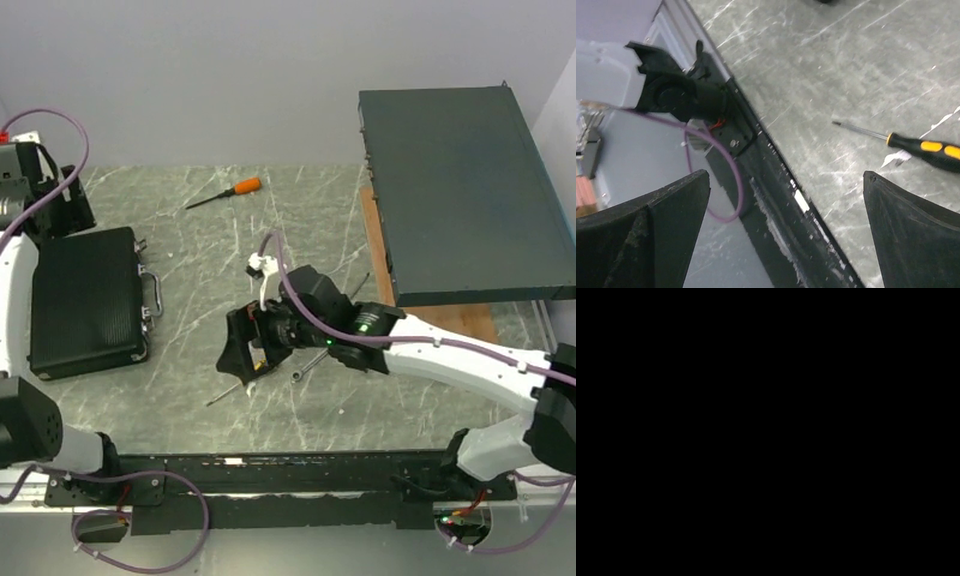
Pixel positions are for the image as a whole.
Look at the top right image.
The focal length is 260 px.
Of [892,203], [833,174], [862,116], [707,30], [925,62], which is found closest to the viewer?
[892,203]

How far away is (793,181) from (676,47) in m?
0.374

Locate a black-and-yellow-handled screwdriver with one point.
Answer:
[934,153]

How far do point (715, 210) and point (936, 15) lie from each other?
41.4 cm

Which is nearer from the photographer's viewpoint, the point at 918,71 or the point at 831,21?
the point at 918,71

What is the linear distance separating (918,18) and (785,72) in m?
0.178

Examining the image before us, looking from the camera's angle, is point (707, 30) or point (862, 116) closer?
point (862, 116)

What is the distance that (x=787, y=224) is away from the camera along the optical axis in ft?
1.192

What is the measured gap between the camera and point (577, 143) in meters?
0.817

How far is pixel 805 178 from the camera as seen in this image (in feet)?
1.147

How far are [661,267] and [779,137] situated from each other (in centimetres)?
28.8

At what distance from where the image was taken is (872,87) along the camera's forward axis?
0.962 feet

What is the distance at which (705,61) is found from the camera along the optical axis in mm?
471

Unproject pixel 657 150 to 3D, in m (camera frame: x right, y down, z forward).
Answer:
(-0.232, 0.013, 0.577)

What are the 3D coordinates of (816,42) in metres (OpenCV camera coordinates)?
(0.066, -0.135, 0.342)

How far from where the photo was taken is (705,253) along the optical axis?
18.54 inches

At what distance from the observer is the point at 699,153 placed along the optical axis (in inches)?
19.09

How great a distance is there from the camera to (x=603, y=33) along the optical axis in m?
0.583
